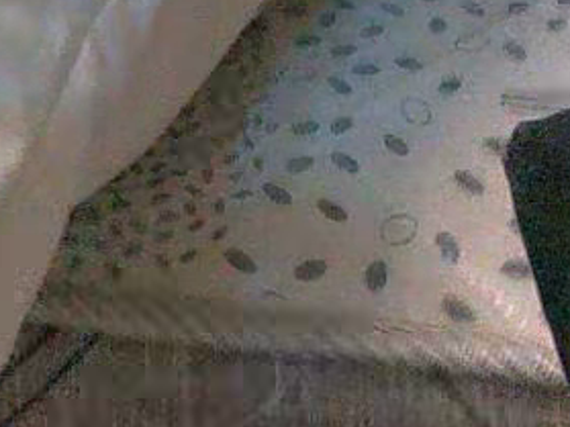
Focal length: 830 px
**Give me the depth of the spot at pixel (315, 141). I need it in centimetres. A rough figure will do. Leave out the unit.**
23

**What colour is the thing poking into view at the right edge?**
It looks black or very dark.

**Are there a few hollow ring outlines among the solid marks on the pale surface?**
Yes, a few thin ring outlines are scattered among the solid marks.

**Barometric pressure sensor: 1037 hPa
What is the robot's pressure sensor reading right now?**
The pressure sensor reads 1037 hPa.

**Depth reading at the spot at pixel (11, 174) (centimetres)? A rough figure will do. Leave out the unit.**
12

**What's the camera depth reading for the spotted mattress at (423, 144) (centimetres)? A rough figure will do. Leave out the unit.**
23

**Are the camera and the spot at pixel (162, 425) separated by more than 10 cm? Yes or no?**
Yes.

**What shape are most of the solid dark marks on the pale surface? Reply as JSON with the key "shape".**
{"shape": "oval"}

